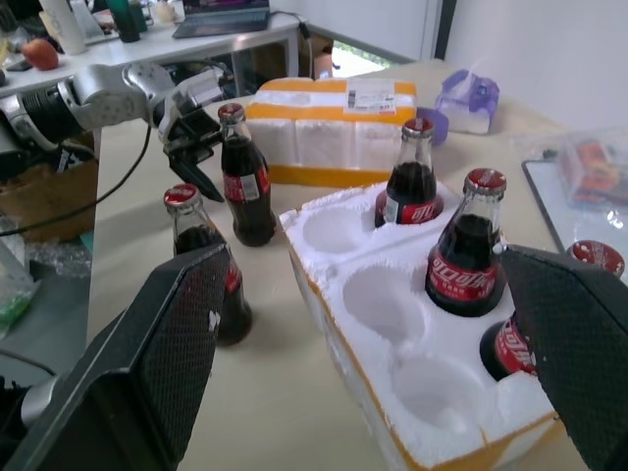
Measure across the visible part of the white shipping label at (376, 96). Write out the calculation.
Physical span: about 6.8 cm
Endpoints: (347, 95), (395, 97)
Apparent span = sqrt((395 - 347)^2 + (97 - 95)^2) = 48 px
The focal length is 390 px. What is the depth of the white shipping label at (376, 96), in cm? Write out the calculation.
Distance from the camera = focal length * physical span / apparent span = 390 * 6.8 / 48 = 55.2 cm
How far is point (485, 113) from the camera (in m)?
0.638
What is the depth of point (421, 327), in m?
0.296
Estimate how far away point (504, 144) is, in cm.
60.6
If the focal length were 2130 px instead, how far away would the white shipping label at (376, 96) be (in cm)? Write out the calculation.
Distance from the camera = focal length * physical span / apparent span = 2130 * 6.8 / 48 = 301.8 cm
